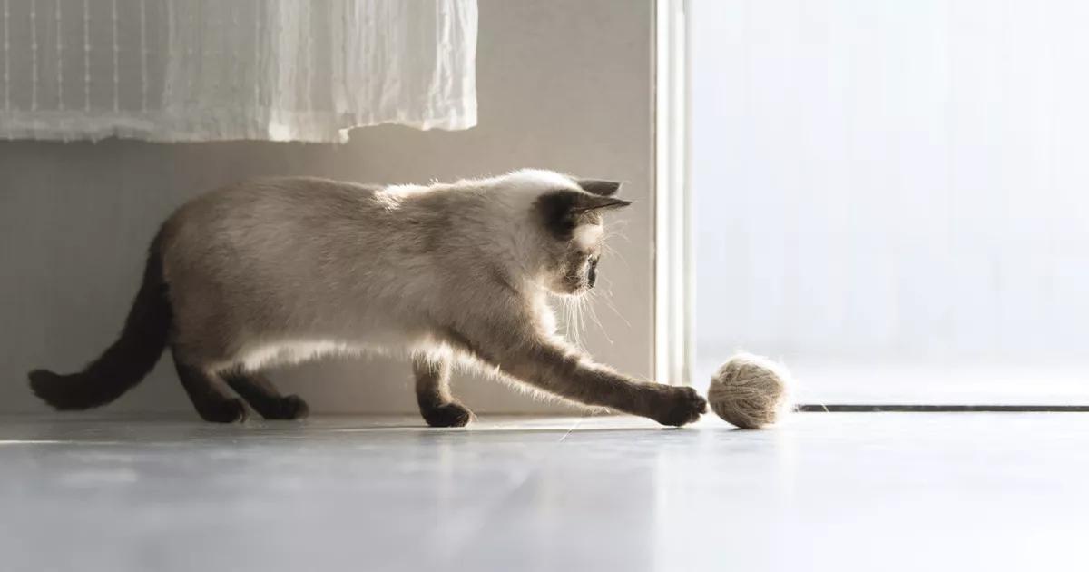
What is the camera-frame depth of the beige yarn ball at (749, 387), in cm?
226.8
